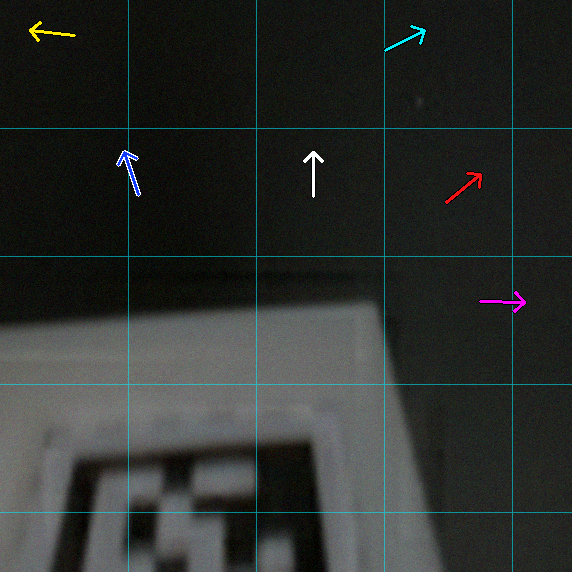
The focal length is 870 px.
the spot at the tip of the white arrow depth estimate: 139 mm.
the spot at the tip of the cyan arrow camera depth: 136 mm.
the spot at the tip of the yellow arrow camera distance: 132 mm.
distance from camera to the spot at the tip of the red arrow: 141 mm.
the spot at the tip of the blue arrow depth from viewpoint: 137 mm.
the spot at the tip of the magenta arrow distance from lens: 146 mm.
